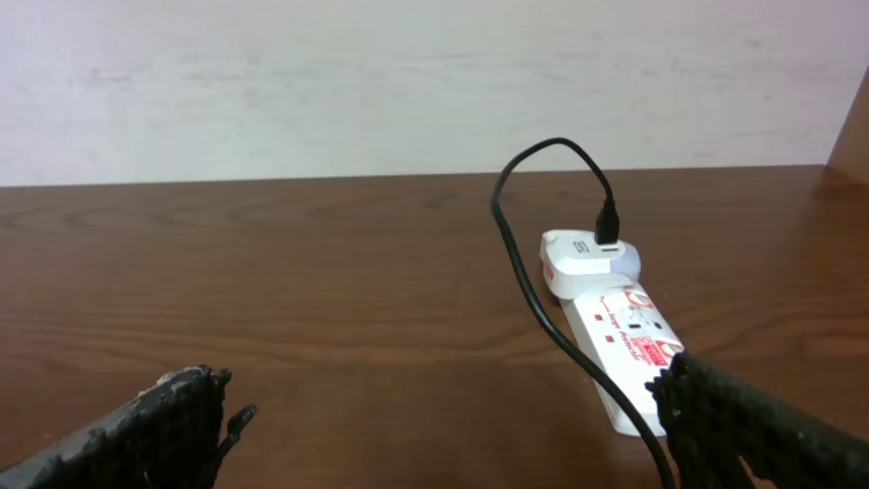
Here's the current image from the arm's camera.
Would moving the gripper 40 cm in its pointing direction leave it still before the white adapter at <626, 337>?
No
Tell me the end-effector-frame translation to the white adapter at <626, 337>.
13.2 cm right, then 11.2 cm down, then 17.5 cm forward
